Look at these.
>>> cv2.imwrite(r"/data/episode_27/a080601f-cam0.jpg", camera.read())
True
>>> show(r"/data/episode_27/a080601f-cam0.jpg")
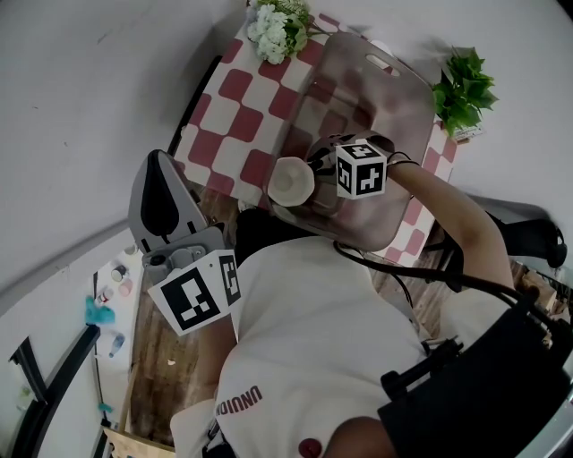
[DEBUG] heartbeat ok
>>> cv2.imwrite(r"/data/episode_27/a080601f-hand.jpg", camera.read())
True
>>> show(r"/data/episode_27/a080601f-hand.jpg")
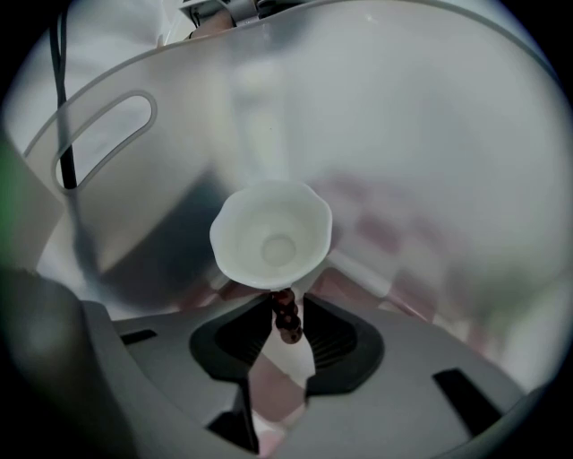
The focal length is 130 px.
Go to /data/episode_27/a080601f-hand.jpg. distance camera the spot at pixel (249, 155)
12.9 cm
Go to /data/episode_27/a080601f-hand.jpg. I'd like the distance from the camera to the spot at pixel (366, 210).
12.0 cm
